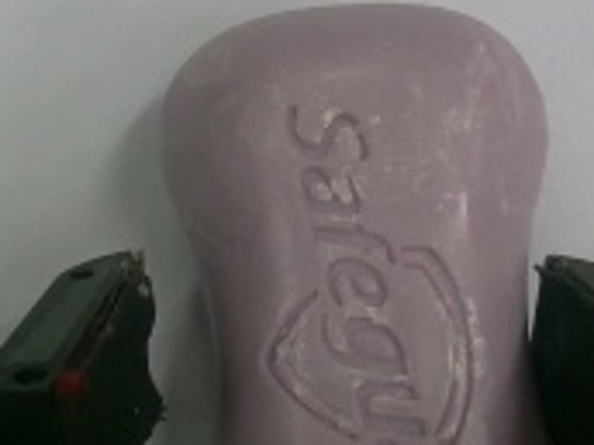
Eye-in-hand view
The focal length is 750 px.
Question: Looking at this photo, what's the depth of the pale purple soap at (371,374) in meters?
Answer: About 0.073 m.

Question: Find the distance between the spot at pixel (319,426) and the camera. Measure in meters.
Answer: About 0.072 m.

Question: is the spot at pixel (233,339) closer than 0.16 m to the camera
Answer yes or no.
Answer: Yes.

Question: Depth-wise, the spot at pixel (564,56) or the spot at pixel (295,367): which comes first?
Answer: The spot at pixel (295,367).

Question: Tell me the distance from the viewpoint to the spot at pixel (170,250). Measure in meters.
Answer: About 0.118 m.

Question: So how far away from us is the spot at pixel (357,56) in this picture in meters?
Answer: About 0.087 m.

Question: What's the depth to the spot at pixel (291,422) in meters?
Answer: About 0.072 m.

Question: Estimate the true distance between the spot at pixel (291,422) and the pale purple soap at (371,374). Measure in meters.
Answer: About 0.009 m.

